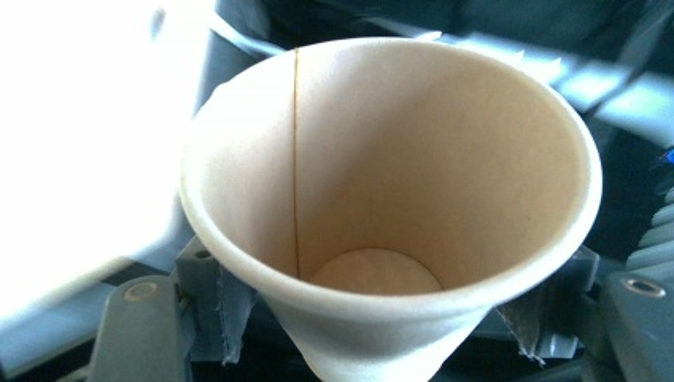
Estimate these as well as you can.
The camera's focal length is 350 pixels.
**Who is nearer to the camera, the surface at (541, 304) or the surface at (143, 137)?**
The surface at (541, 304)

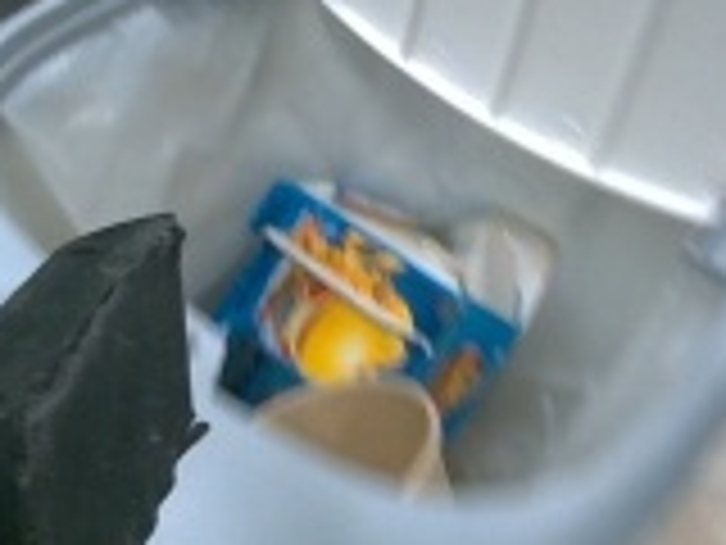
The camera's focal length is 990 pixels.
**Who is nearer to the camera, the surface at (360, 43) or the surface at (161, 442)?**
The surface at (161, 442)

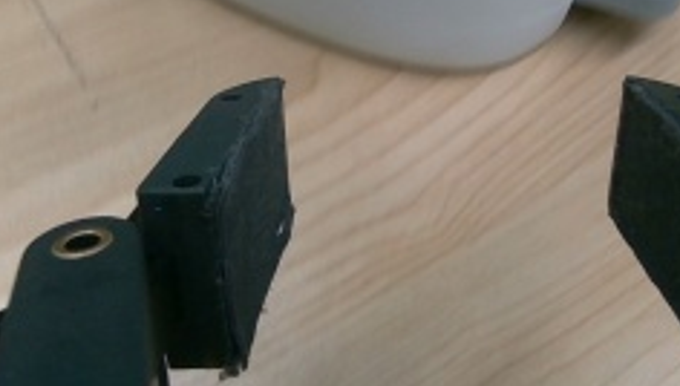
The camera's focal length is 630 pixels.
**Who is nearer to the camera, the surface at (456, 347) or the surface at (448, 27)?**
The surface at (456, 347)

